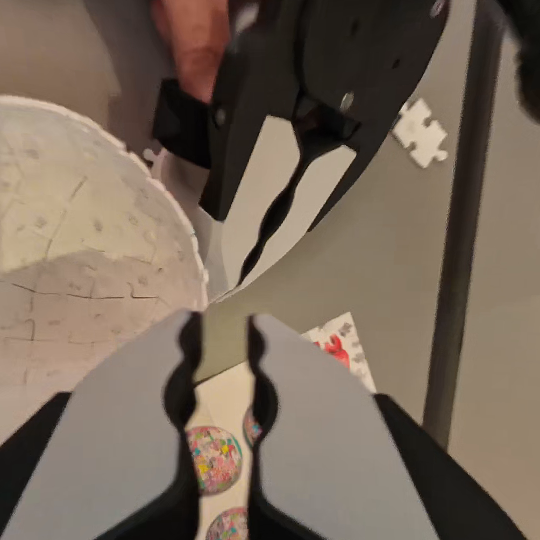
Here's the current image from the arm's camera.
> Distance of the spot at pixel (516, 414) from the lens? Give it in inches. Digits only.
12.6
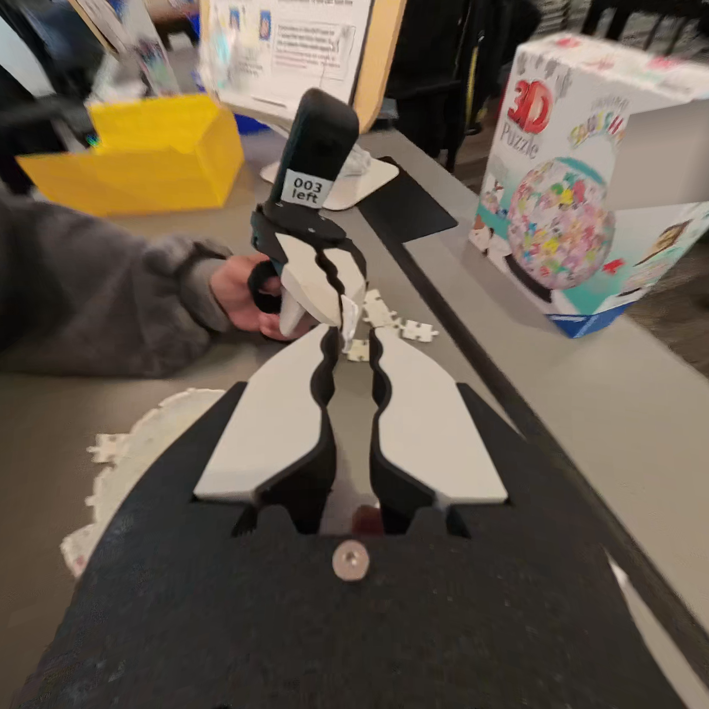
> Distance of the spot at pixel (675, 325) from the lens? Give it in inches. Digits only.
42.0
